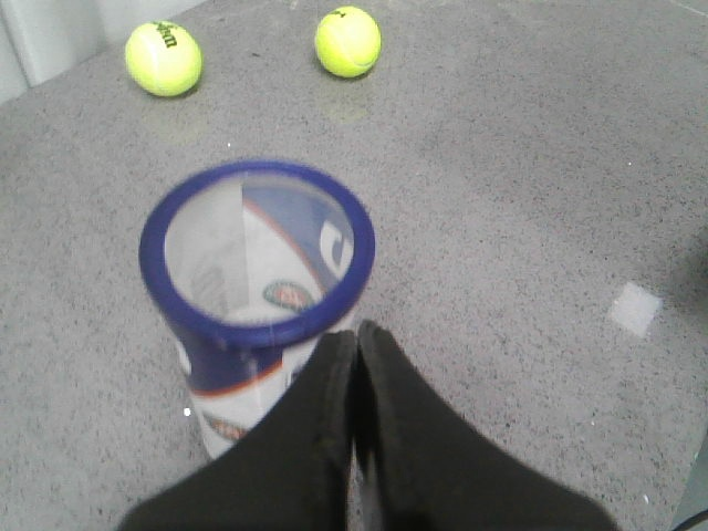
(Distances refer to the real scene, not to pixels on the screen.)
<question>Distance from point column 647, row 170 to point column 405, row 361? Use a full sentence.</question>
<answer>Measured in 3D, the distance from point column 405, row 361 to point column 647, row 170 is 51.3 cm.</answer>
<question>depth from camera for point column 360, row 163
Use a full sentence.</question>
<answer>From the viewpoint of this photo, point column 360, row 163 is 50.3 cm away.</answer>
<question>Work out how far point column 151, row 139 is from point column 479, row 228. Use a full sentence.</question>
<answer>distance from point column 151, row 139 to point column 479, row 228 is roughly 30.6 cm</answer>
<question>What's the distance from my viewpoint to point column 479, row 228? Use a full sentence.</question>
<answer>Looking through the camera, point column 479, row 228 is about 46.8 cm away.</answer>
